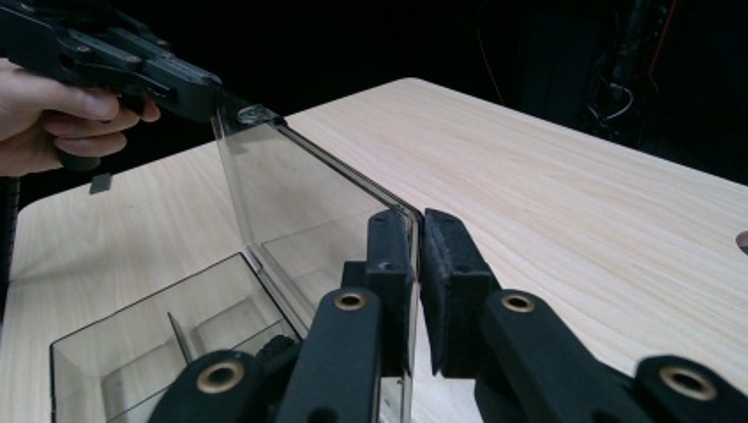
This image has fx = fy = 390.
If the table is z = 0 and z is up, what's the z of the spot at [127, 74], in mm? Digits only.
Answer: 174
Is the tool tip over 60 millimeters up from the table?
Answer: yep
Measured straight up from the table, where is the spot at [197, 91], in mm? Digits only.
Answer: 162
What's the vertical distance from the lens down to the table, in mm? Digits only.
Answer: 229
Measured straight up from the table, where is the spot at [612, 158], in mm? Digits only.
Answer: 0
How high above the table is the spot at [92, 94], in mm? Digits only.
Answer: 164
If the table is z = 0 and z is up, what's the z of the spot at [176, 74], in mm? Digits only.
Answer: 172
